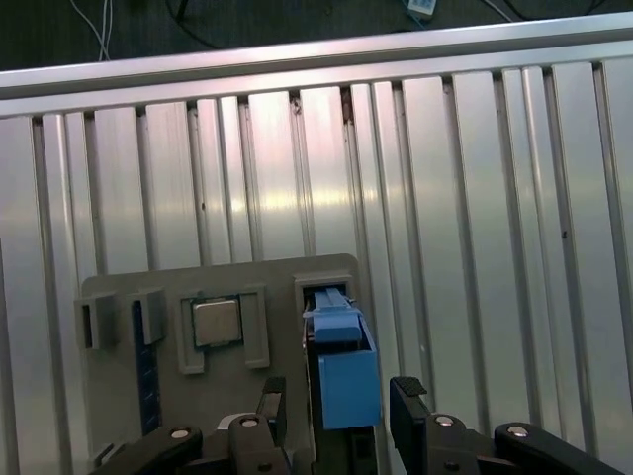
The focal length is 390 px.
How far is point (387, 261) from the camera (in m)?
0.302
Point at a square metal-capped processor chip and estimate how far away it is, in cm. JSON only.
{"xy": [216, 317], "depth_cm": 28.0}
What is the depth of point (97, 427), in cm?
28.9
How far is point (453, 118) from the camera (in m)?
0.308
